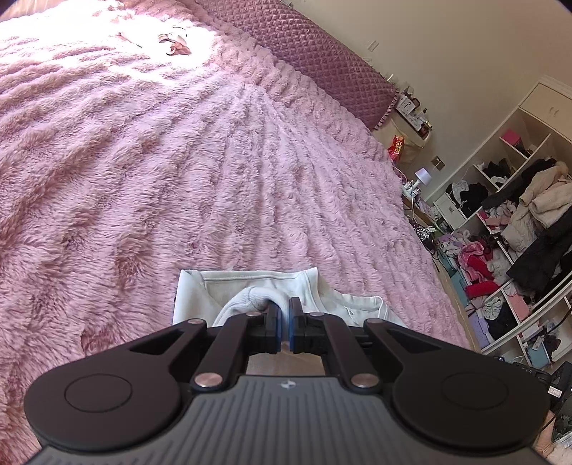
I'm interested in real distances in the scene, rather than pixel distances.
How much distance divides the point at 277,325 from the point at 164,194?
0.289 m

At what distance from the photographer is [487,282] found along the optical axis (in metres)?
1.690

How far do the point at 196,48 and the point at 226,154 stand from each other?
3.000 ft

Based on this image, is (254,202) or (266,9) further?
(266,9)

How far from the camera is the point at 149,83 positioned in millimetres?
511

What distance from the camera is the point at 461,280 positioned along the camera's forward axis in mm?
1907

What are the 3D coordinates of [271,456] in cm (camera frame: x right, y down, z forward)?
(-0.3, 3.9, 3.6)

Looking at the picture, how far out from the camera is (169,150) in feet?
1.291

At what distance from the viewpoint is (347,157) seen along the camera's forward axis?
1193mm

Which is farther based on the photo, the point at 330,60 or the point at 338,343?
the point at 330,60

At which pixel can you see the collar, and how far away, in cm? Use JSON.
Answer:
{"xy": [371, 302], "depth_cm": 46.0}

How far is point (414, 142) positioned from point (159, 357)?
223.4cm

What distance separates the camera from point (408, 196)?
1.421 m

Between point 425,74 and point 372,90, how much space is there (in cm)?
63.8

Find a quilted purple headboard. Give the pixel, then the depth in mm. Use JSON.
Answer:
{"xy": [304, 47], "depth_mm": 1392}

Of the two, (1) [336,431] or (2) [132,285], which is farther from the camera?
(2) [132,285]

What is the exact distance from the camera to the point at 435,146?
2134 millimetres

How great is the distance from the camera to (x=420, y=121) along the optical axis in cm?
181.7

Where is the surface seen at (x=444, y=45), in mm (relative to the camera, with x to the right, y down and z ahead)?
(1304, -1593, 1471)

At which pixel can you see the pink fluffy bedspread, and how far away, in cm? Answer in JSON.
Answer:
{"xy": [142, 171], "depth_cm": 33.1}
